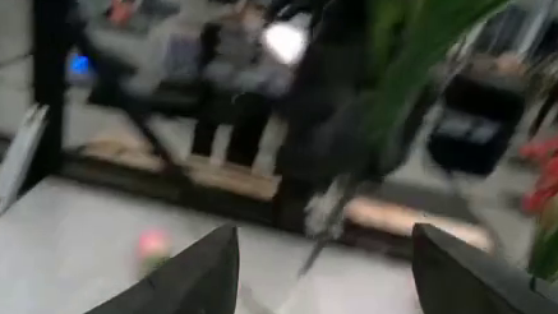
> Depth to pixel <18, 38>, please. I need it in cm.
344.3 centimetres
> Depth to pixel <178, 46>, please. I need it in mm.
1091 millimetres
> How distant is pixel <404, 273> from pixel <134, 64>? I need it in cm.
71.6 centimetres
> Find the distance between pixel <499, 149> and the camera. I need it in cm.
24.3 centimetres
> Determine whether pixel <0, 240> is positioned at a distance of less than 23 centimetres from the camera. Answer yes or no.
no
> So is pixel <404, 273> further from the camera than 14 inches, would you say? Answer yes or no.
yes
